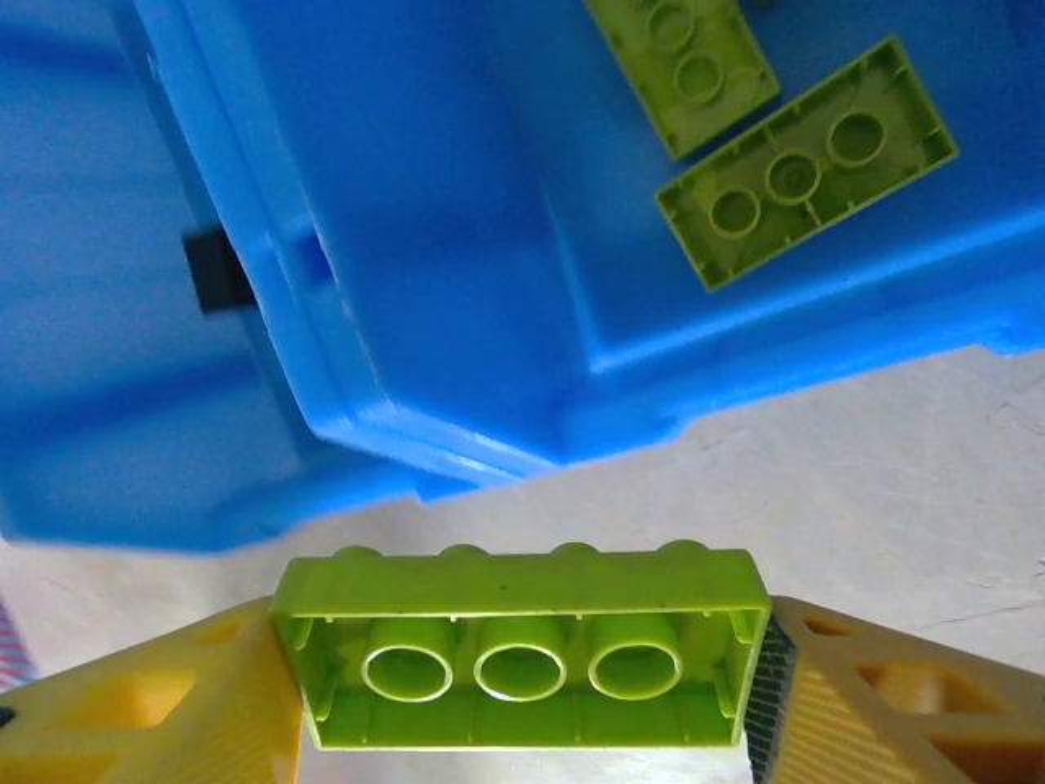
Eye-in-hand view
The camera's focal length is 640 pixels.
Q: So how far is the lime-green lego brick at (866, 131) from the blue tray at (433, 175), in centimeters?
A: 10.6 cm
Q: From this photo, how wide is the lime-green lego brick at (866, 131), in centimeters?
A: 3.1 cm
Q: Please tell me the depth of the lime-green lego brick at (866, 131) as seen from the camera. Give it in centimeters.
A: 15.5 cm
Q: How much distance separates the camera from the blue tray at (433, 175), in centimeters?
A: 15.8 cm
